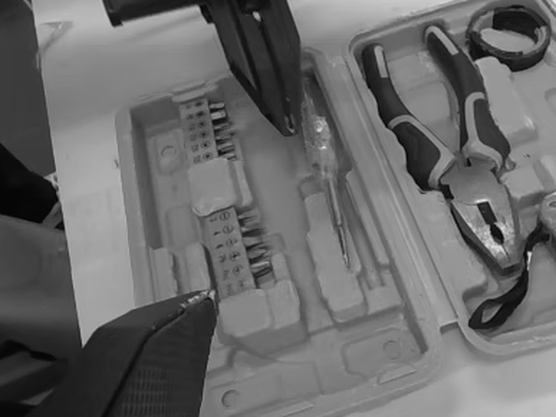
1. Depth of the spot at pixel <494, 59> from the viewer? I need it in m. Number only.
0.295
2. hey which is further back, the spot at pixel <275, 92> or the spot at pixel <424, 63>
spot at pixel <424, 63>
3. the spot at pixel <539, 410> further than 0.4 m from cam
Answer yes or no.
no
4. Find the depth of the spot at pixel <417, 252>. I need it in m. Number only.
0.239
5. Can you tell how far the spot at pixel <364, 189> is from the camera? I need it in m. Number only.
0.263
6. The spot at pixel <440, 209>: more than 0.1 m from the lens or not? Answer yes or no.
yes
